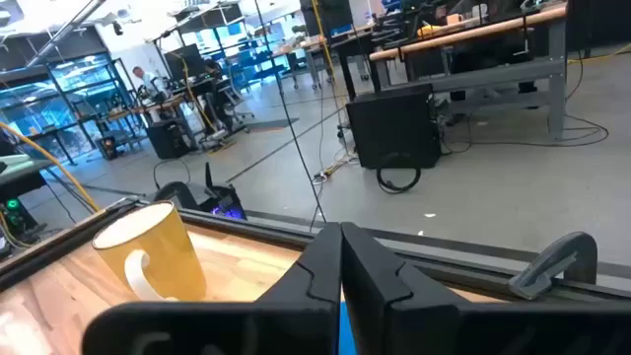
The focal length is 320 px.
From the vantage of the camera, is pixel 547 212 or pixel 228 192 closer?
pixel 228 192

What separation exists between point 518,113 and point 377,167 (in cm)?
146.8

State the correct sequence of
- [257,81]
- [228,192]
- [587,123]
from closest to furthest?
1. [228,192]
2. [587,123]
3. [257,81]

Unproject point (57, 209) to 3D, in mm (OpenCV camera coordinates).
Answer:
(-3104, 370, 3836)

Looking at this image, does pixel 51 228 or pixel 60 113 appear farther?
pixel 60 113

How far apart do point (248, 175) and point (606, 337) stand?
333.0cm

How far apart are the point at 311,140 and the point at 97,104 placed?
150.87 inches

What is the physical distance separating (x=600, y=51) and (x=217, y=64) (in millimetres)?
4777

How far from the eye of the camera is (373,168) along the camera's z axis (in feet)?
8.49

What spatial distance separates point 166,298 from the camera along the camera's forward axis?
36.5 centimetres

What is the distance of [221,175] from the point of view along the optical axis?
11.592ft

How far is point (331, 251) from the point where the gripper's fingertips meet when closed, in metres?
0.03

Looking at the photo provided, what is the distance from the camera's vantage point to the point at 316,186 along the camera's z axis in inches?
104.87

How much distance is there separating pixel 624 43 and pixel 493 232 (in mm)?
3644

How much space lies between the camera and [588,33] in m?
3.57

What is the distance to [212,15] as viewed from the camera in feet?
16.94

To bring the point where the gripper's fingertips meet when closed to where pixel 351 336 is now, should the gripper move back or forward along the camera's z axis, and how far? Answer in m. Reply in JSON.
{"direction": "forward", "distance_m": 0.137}

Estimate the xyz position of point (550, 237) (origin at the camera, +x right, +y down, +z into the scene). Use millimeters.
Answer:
(1129, 275, 1494)

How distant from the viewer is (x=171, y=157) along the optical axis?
4844mm

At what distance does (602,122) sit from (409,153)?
143.3cm

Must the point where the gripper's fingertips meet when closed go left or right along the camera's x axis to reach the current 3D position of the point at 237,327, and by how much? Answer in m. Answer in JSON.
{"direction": "left", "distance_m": 0.019}

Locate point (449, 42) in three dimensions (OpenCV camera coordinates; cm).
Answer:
(95.7, -95.5, 221.6)

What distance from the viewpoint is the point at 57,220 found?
11.456 feet

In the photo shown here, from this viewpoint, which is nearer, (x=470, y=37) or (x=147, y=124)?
(x=470, y=37)

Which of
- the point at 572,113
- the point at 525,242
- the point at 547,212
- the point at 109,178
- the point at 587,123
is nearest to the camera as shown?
the point at 525,242

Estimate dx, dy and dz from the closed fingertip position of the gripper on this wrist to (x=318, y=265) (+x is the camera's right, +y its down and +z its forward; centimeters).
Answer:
(-0.9, 0.1, -3.7)

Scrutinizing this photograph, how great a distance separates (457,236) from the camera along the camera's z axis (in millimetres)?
1664
